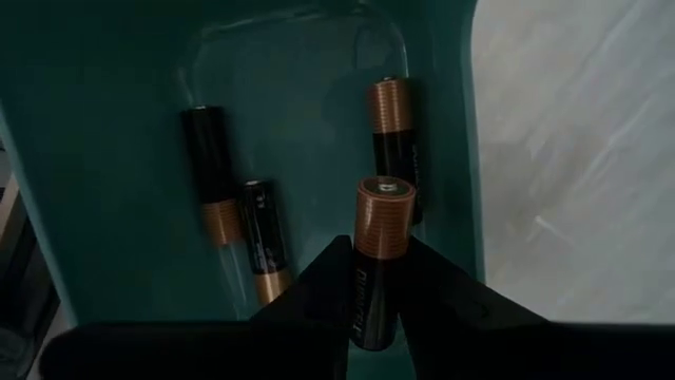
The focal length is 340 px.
1. What's the span of the dark cylindrical battery located at x=385, y=198 along its longest direction?
A: 1.4 centimeters B: 4.6 centimeters C: 8.4 centimeters D: 2.5 centimeters
B: 4.6 centimeters
2. is the dark cylindrical battery located at x=385, y=198 thinner than 3 centimeters across
A: No B: Yes
B: Yes
3. What is the direct line distance between the bigger Duracell located at x=394, y=144 and the dark cylindrical battery located at x=385, y=198?
A: 3.5 centimeters B: 1.7 centimeters
A: 3.5 centimeters
